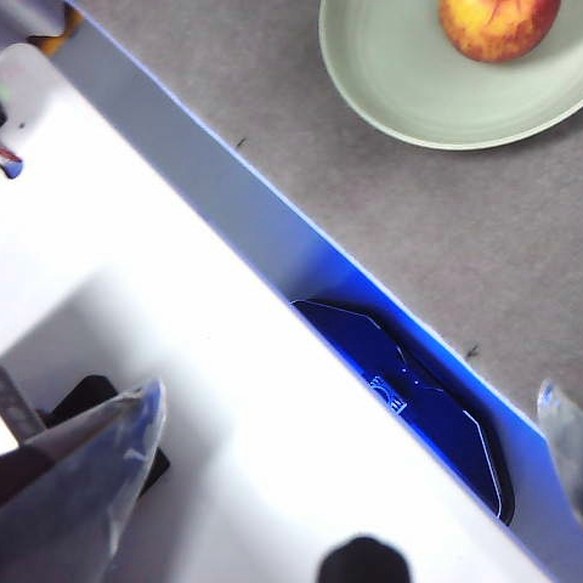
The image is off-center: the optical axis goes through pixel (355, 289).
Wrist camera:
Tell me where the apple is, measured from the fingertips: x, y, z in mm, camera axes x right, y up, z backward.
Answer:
(76, 168, -168)
